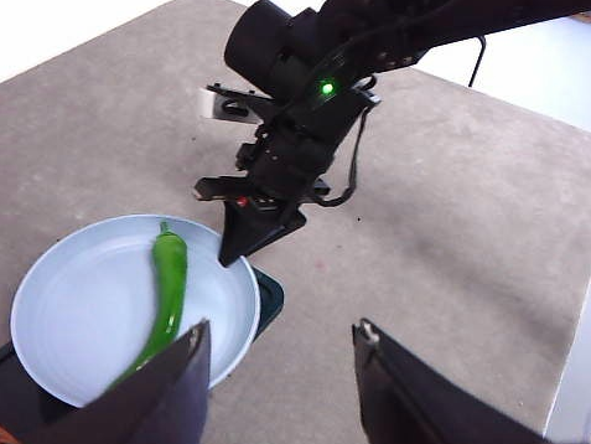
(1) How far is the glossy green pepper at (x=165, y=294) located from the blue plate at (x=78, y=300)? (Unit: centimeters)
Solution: 7.9
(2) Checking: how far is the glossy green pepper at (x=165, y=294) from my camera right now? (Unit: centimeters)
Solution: 50.9
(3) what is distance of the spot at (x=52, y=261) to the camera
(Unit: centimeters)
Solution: 50.9
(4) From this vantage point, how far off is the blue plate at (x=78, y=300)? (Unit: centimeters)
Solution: 50.9
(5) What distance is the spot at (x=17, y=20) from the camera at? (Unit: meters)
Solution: 0.764
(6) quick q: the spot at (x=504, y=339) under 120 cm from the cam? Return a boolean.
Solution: True
